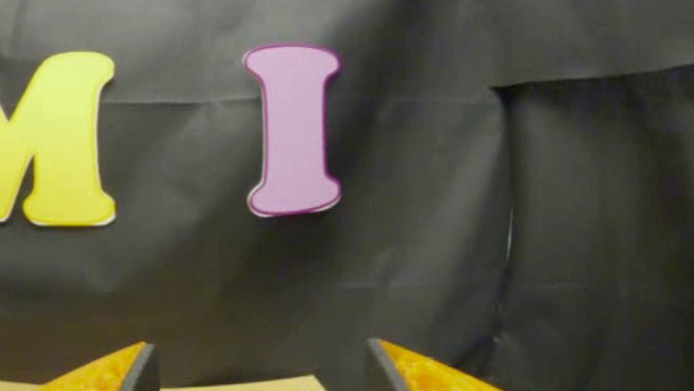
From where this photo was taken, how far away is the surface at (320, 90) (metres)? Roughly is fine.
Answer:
about 0.67m
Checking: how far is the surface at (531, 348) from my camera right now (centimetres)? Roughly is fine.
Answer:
about 77cm
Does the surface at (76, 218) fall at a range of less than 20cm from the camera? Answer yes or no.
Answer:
no
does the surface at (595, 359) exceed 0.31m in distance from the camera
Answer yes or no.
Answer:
yes
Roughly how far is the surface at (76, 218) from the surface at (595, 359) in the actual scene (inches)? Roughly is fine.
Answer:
about 37in
